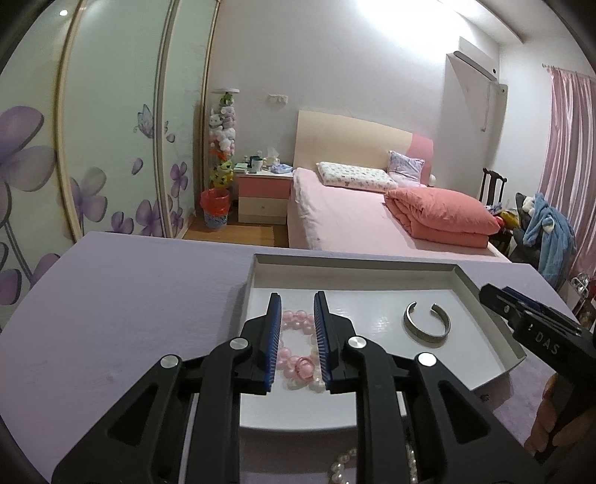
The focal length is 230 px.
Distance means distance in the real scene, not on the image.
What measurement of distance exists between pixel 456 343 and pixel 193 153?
208.6 cm

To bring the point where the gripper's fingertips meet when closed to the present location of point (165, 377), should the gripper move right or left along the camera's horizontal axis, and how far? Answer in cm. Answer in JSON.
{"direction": "left", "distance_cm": 4.0}

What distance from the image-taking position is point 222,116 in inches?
64.38

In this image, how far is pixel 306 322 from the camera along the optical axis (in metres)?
0.228

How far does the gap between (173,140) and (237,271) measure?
1462mm

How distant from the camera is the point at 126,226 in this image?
923mm

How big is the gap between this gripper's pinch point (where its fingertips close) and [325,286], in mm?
165

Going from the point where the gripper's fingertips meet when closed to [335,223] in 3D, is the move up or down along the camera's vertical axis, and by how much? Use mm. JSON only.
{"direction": "up", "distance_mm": 130}

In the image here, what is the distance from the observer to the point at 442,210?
1.076 metres

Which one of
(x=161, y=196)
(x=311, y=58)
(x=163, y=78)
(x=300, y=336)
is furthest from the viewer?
(x=311, y=58)

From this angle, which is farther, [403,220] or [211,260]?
[403,220]

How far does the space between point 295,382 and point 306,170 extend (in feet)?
6.550

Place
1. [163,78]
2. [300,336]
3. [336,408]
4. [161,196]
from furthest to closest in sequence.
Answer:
[161,196]
[163,78]
[300,336]
[336,408]

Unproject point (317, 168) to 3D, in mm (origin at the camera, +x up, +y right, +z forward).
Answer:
(678, 184, 2032)

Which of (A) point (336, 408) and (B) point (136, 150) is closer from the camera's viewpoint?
(A) point (336, 408)

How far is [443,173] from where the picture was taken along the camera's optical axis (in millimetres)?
2196

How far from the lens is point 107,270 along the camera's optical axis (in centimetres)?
25.3

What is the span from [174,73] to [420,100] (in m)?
2.248

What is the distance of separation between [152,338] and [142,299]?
2.48 inches

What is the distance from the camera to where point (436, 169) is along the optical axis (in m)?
2.170

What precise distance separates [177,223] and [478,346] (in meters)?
1.814

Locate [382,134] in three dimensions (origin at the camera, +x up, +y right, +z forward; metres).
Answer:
(1.027, 0.818, 1.929)

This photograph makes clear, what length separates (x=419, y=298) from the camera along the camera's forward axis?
287 mm

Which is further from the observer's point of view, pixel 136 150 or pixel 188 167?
pixel 188 167

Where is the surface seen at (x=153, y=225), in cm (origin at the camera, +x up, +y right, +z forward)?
(10.3, -90.2, 123.4)

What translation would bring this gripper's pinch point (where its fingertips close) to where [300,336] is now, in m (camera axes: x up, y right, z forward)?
(-0.060, 0.004, 0.087)

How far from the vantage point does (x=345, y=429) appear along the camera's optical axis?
11.8cm
